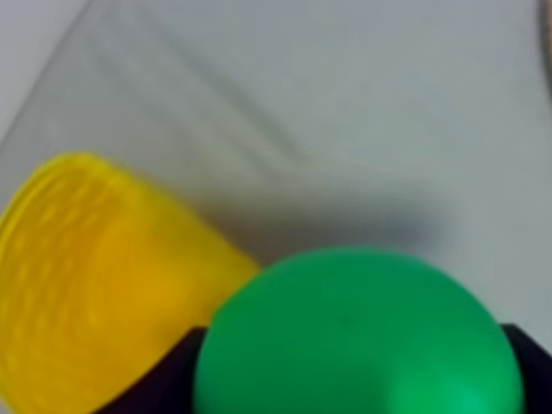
Of the two, the spot at pixel (413, 253) and the spot at pixel (23, 127), the one nearest the camera is the spot at pixel (413, 253).
Along the optical axis, the spot at pixel (118, 290) is offset behind the spot at pixel (361, 100) by 0.069 metres.
The straight-line distance between the spot at pixel (75, 202) and the spot at pixel (23, 127) is 0.149 metres.
The z-distance from the camera to the spot at pixel (377, 63) is 0.359 metres.
In camera coordinates, the spot at pixel (75, 202) has a depth of 0.372 metres.
Straight-line distance, the spot at pixel (539, 250) to the spot at pixel (413, 253): 0.080 metres.
The estimated depth of the spot at pixel (539, 250) from the camera is 0.332 metres.
